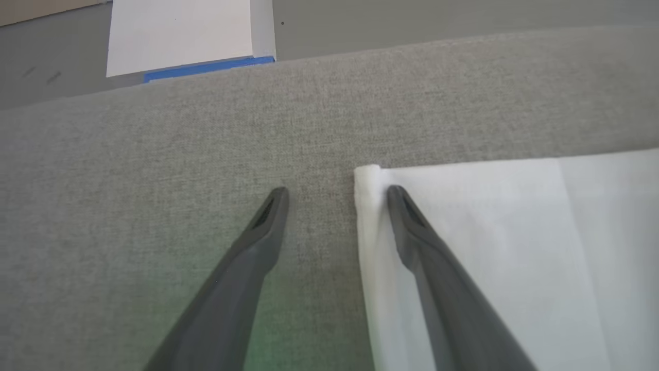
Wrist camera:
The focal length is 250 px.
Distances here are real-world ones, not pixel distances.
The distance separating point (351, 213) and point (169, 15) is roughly 16.1 in.
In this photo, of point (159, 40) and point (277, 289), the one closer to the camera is point (277, 289).
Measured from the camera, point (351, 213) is 3.8 in away.
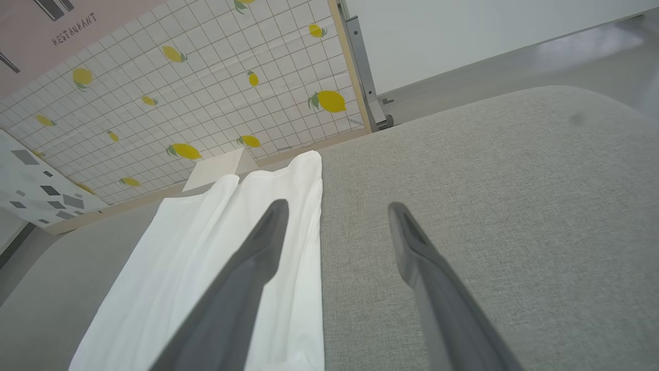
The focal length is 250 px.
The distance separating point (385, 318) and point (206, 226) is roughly 9.5 in.
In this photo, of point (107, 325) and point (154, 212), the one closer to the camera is point (107, 325).
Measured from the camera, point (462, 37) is 32.8 in away.
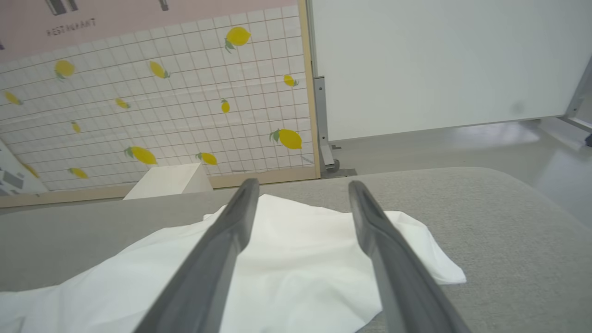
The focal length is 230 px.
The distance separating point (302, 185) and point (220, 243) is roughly 12.0 in.
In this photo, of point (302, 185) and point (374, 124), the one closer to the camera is point (302, 185).
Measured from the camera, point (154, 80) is 27.4 in away.
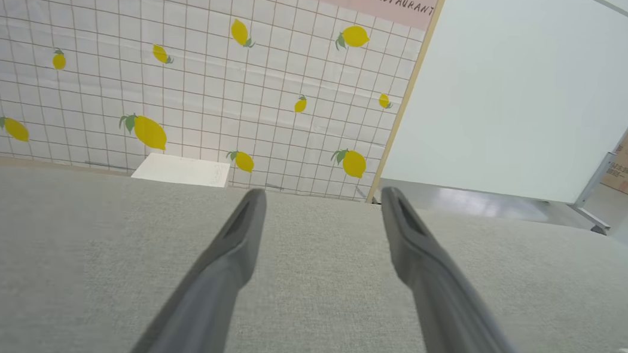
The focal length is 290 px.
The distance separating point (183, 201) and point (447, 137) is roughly 40.3 in.
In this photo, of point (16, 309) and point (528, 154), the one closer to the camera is point (16, 309).
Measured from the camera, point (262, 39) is 27.4 in away.
